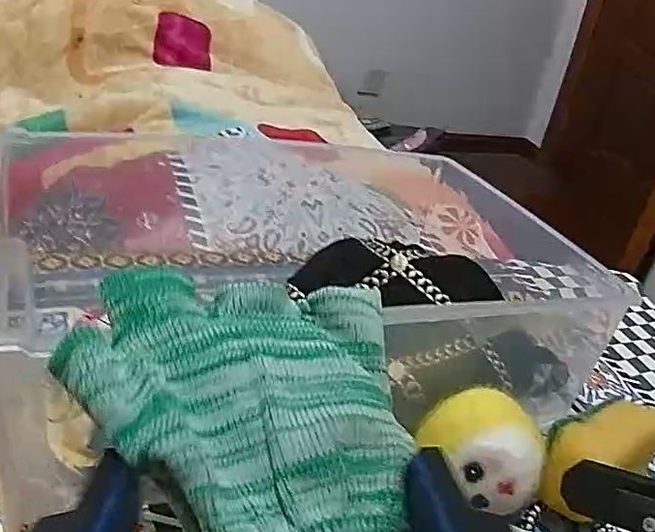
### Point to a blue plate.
I don't see the blue plate anywhere in the frame.

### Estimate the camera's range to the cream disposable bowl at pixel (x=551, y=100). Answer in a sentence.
This photo doesn't show any cream disposable bowl.

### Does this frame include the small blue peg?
nope

### Are the camera and point (x=551, y=496) less than 40 centimetres apart?
yep

